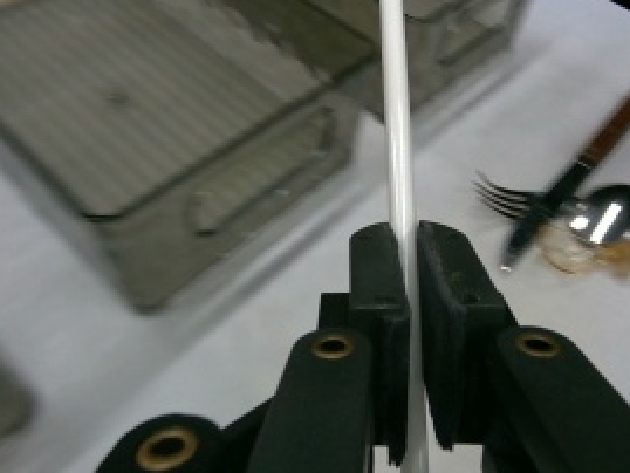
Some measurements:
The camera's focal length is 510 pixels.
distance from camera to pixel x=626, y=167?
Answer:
About 31.5 cm.
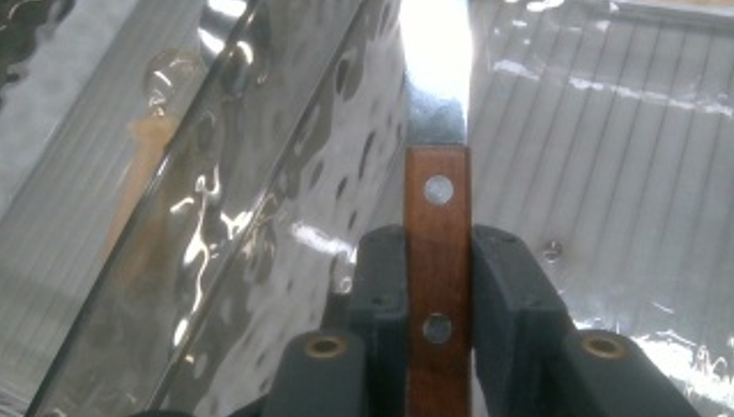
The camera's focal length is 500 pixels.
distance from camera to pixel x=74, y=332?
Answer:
About 13.7 cm.
